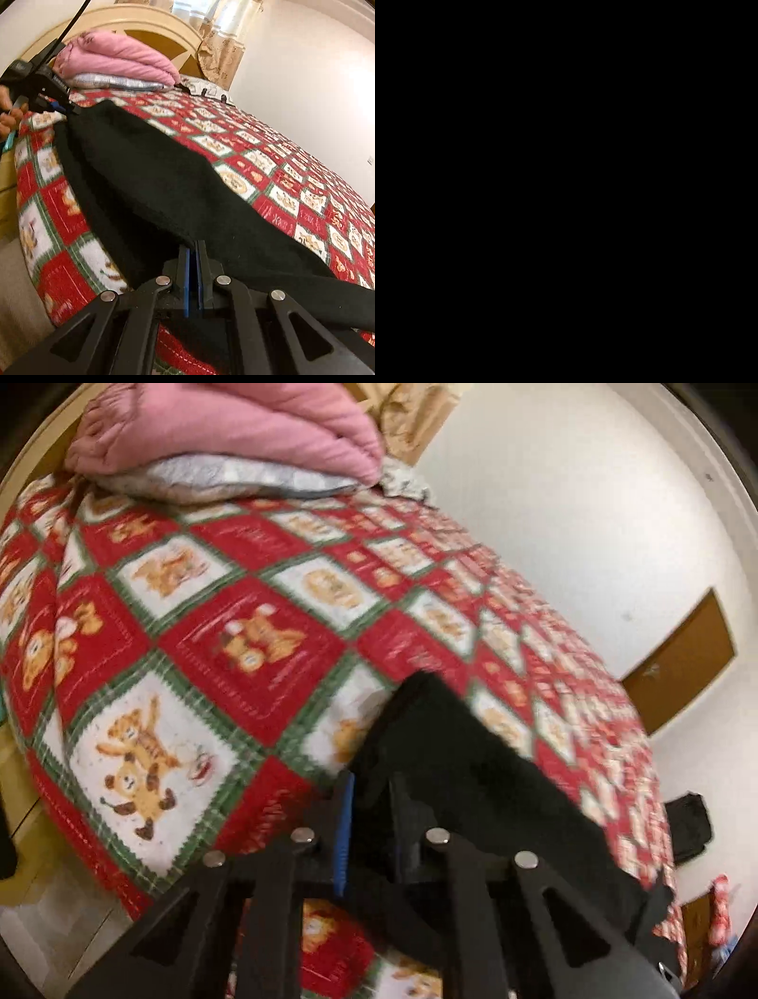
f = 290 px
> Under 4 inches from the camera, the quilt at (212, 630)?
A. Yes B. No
B
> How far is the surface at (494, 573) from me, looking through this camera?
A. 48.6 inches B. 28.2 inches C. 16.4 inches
B
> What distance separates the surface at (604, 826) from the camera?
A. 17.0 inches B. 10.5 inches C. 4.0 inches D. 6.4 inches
B
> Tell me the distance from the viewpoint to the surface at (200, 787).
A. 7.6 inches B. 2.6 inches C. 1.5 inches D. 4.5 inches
D
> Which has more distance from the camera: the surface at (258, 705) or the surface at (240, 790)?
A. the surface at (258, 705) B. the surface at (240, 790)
A
